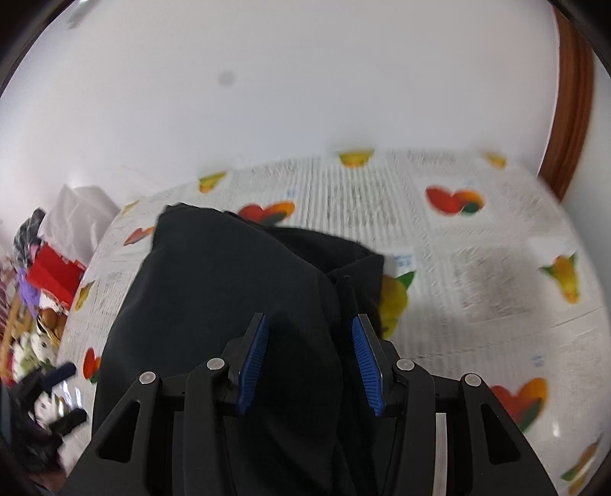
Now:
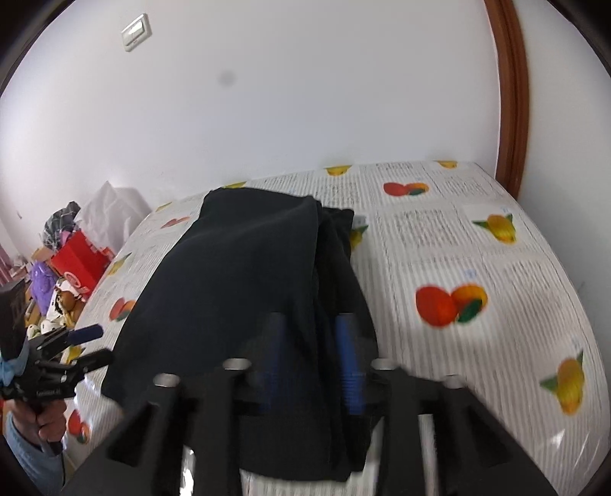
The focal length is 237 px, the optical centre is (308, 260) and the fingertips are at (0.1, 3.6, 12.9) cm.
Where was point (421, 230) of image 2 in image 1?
[486, 285]
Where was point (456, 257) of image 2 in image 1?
[525, 333]
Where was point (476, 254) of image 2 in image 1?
[544, 326]
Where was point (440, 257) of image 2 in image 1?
[507, 335]
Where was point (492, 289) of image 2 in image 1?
[557, 380]
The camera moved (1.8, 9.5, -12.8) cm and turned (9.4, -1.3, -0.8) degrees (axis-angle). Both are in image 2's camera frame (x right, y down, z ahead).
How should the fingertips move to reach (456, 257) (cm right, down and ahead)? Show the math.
Match in image 1: (525, 333)
Lens distortion: too large to triangulate
Depth ≈ 24.8 cm
Right of the camera ≈ 18.1 cm
Down from the camera ≈ -0.4 cm
Offset = (right, down, depth) − fingertips = (18.1, -0.4, 24.8) − (0.1, 3.6, 12.9) = (18.0, -4.0, 11.9) cm
Between the fingers? no
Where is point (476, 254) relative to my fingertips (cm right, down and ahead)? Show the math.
Match in image 1: (544, 326)
Lens distortion: too large to triangulate
Depth ≈ 24.3 cm
Right of the camera ≈ 21.1 cm
Down from the camera ≈ -0.8 cm
Offset = (right, down, depth) − fingertips = (21.1, -0.8, 24.3) − (0.1, 3.6, 12.9) = (21.0, -4.4, 11.4) cm
Between the fingers? no
